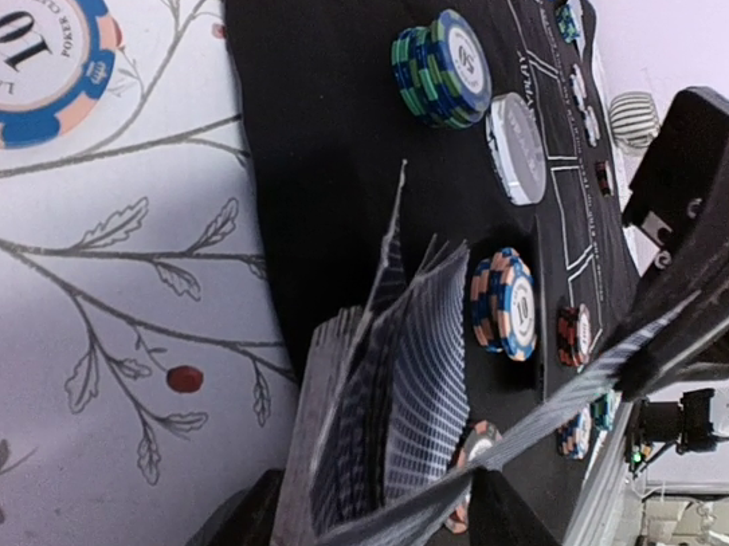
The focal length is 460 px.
i need the depth for the surface at <239, 164>
Write numbers in words. Answer: ninety-seven millimetres
Find which of the surface at <721, 326> and the surface at <391, 27> lies farther from the camera. Answer: the surface at <391, 27>
Need depth of the surface at <455, 254> from the camera. Write numbers in words. Answer: one hundred sixty-four millimetres
